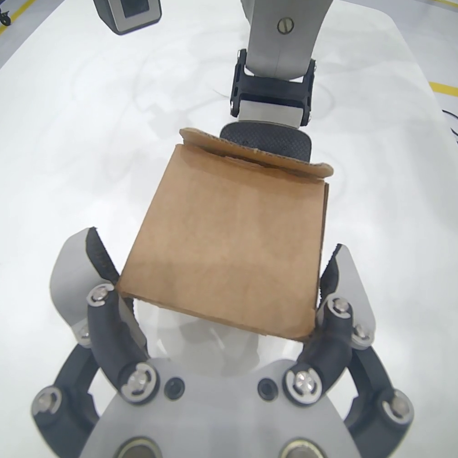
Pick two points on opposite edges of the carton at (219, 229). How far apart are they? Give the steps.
Actual size ~ 8.1 cm
Opposite edges: (148, 210), (320, 256)
Size in the image = sqrt((320 - 148)**2 + (256 - 210)**2) = 178 px
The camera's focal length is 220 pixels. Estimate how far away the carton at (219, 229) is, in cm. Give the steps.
Distance from the camera = focal length * actual size / size in the image = 220 * 8.1 / 178 = 10.0 cm
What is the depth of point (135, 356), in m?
0.067
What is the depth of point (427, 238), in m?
0.194
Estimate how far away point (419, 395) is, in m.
0.142
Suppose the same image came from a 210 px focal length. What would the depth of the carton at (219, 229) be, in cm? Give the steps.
Distance from the camera = focal length * actual size / size in the image = 210 * 8.1 / 178 = 9.6 cm
